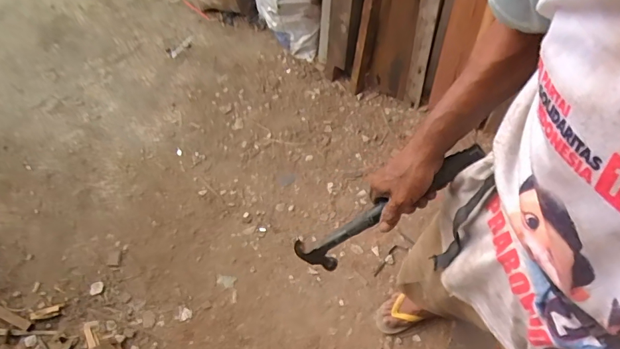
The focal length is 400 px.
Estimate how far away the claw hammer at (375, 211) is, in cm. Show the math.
Edge pixels: (298, 257), (485, 153)
True size across the line of sight ~ 32.0 cm
Apparent size = sqrt((485 - 298)**2 + (257 - 153)**2) = 214 px
Depth = focal length * true size / apparent size = 400 * 32.0 / 214 = 59.8 cm
